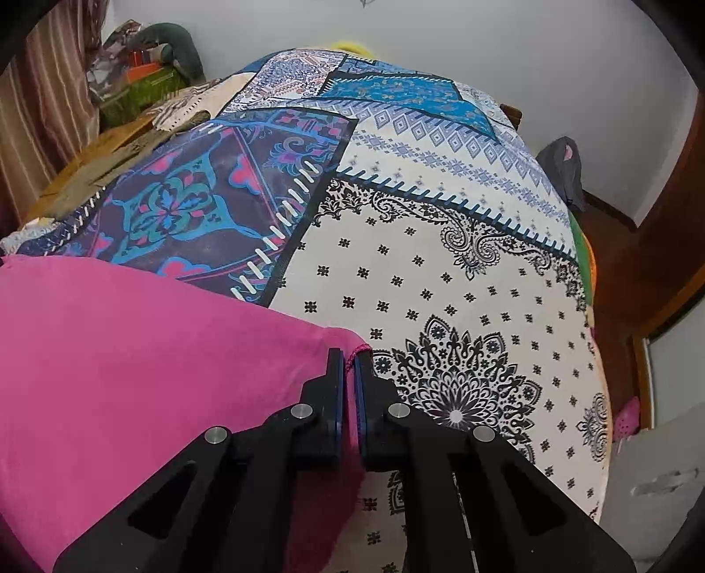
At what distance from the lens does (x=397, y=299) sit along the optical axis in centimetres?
15.1

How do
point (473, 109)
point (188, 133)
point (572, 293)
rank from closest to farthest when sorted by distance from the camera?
1. point (572, 293)
2. point (188, 133)
3. point (473, 109)

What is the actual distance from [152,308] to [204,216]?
7.7 centimetres

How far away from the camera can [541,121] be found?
95.0 centimetres

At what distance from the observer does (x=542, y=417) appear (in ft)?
0.368

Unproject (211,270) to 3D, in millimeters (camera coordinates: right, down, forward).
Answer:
(-78, -13, 146)

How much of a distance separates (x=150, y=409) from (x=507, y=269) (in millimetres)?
226

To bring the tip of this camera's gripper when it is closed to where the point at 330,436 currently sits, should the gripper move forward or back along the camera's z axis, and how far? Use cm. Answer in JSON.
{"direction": "back", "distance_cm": 6.1}

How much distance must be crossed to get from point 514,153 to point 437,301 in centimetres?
21.8

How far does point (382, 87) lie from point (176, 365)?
427 millimetres

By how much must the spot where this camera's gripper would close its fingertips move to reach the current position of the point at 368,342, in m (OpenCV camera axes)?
(0.011, -0.011, 0.007)

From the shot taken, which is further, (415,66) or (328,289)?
(415,66)

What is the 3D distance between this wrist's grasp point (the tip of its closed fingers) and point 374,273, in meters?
0.058

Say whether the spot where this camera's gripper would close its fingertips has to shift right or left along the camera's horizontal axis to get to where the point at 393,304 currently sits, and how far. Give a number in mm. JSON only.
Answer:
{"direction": "right", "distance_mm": 26}

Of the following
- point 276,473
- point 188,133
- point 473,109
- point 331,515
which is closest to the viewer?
point 276,473

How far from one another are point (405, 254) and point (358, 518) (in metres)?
0.147

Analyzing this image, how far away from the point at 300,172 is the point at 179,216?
0.309ft

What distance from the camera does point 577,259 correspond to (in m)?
0.179

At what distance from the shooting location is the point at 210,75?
1120 millimetres

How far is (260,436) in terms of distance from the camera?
0.065 metres

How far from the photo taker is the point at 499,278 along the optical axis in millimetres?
163

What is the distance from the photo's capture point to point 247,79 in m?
0.416

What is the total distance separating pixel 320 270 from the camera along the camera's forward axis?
0.509 feet

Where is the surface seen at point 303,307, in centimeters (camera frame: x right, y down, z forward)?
(-2.2, 0.8, 14.3)

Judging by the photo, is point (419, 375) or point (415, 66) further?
point (415, 66)

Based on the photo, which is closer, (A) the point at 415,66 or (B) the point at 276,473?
(B) the point at 276,473

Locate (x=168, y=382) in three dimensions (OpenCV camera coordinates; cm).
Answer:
(-8.0, 4.1, 10.0)
